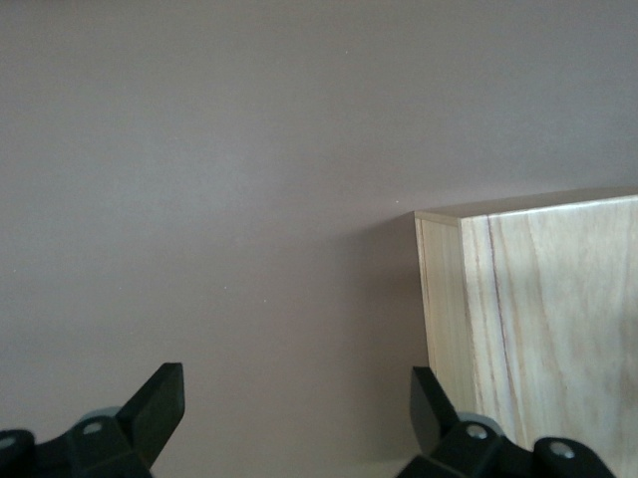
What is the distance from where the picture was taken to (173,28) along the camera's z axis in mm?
578

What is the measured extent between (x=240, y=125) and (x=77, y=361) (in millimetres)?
476

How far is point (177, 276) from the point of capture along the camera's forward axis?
620mm

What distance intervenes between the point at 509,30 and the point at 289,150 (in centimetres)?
37.5

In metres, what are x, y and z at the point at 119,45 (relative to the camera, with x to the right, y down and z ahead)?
(-0.309, -0.301, 0.582)

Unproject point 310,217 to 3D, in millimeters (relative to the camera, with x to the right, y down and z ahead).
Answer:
(-18, -40, 606)

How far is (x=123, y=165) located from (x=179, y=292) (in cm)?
21.8

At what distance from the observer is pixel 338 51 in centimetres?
57.8

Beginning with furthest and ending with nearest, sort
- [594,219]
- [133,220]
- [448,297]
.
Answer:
1. [133,220]
2. [448,297]
3. [594,219]

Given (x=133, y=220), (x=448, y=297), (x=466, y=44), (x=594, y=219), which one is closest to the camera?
(x=594, y=219)

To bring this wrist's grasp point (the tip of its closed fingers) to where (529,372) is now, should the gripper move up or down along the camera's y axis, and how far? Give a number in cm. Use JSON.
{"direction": "down", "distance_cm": 7.4}

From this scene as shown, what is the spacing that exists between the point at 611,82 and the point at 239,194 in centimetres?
58.9

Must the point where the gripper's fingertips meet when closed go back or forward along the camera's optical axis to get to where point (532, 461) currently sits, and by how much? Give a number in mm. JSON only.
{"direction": "back", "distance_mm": 64}

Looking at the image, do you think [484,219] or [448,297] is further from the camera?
[448,297]

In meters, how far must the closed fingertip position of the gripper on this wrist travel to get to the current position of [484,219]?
0.295

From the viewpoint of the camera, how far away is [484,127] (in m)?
0.587

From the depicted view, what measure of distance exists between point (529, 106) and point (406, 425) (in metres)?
0.546

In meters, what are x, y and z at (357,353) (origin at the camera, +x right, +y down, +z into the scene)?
(0.057, 0.179, 0.629)

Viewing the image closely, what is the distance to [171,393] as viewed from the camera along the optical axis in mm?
141

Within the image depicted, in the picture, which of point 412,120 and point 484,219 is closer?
point 484,219

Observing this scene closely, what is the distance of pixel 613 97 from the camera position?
1.901 feet

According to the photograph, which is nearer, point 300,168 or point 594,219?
point 594,219

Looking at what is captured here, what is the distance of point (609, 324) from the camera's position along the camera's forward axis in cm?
39.5

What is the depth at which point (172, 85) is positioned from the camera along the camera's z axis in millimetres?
588

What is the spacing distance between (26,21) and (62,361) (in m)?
0.537

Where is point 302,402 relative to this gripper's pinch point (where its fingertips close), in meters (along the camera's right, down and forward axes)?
(-0.022, 0.203, 0.475)

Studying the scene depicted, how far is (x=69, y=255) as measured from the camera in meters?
0.620
